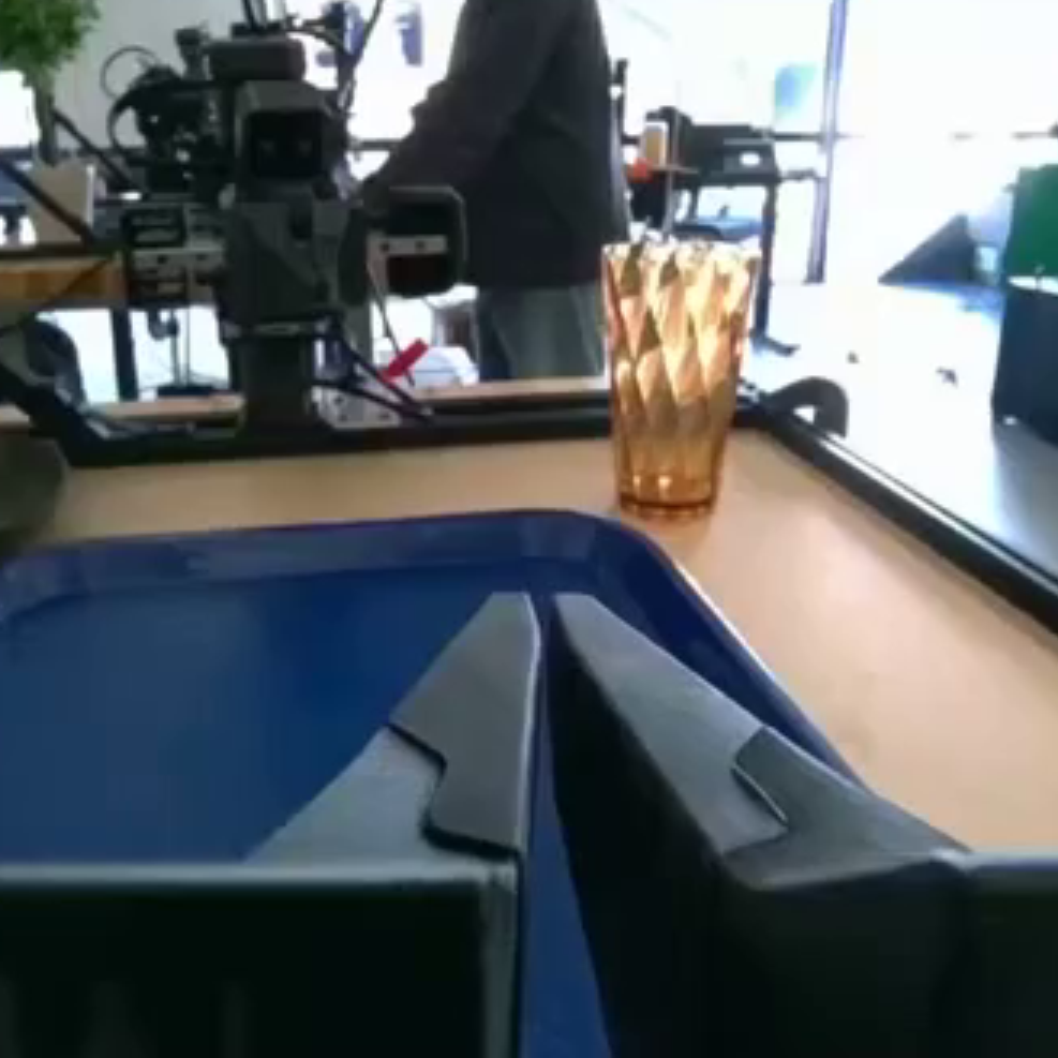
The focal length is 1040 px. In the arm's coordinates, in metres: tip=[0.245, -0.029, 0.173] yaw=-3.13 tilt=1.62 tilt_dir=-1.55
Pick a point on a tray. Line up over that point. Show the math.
Tray: at (149, 683)
Spot straight below the gripper: below the image
Gap right in the image: about -0.158 m
Gap up in the image: about 0.327 m
Image right, in the arm's axes = (cos(yaw), sin(yaw)) = (cos(-3.13), sin(-3.13)) = (-1.000, -0.012)
Image up, in the arm's axes = (-sin(yaw), cos(yaw)) = (0.012, -1.000)
Move = gap right * image right + gap up * image up = -0.158 * (-1.000, -0.012) + 0.327 * (0.012, -1.000) = (0.162, -0.325) m
Target = tip + move = (0.245, -0.029) + (0.162, -0.325) = (0.407, -0.354) m
Distance to move = sqrt(0.162^2 + (-0.325)^2) = 0.363 m
Lined up already (within 0.02 m)? 0.363 >= 0.02, so no
